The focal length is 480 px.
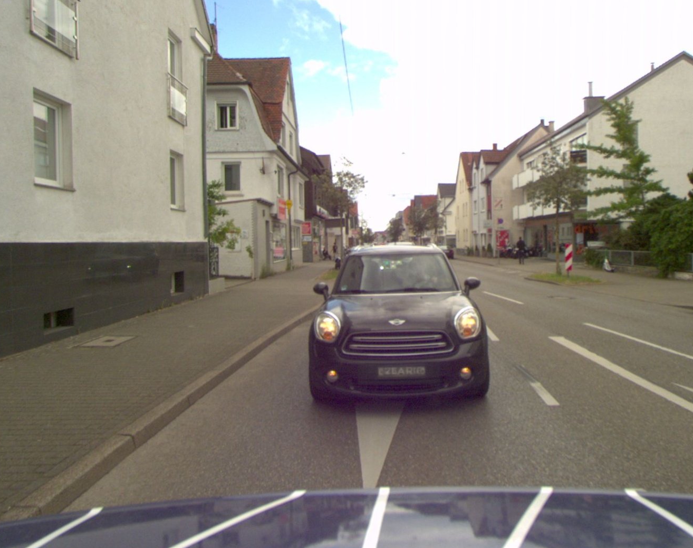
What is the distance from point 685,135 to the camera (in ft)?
90.0

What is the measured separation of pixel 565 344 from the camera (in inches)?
295

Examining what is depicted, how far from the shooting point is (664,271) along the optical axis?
16.9 meters

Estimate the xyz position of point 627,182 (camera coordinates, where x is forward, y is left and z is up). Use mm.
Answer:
(28094, -17462, 5654)

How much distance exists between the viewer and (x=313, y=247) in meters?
39.8

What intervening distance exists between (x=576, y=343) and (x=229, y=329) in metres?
6.27

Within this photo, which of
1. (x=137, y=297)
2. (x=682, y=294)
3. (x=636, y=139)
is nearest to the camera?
(x=137, y=297)

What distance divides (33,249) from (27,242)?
15 cm

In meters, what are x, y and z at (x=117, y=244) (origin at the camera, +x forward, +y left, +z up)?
(9.44, 4.27, 0.58)

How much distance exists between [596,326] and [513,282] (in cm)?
1017

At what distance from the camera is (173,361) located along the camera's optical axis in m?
7.04

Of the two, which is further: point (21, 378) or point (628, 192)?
point (628, 192)

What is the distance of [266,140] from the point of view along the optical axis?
2257cm

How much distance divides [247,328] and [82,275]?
117 inches

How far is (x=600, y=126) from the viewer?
27930 millimetres

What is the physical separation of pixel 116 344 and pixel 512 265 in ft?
92.8

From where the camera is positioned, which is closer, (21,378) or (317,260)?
(21,378)

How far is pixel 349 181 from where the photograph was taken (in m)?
22.6

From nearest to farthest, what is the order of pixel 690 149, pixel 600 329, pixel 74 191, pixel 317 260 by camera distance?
pixel 74 191 → pixel 600 329 → pixel 690 149 → pixel 317 260

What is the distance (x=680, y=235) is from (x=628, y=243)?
6123mm

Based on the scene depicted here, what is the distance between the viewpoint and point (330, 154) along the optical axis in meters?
56.3

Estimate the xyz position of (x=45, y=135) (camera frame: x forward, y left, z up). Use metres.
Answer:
(7.89, 4.71, 2.19)

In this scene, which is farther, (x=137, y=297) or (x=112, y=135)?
(x=137, y=297)
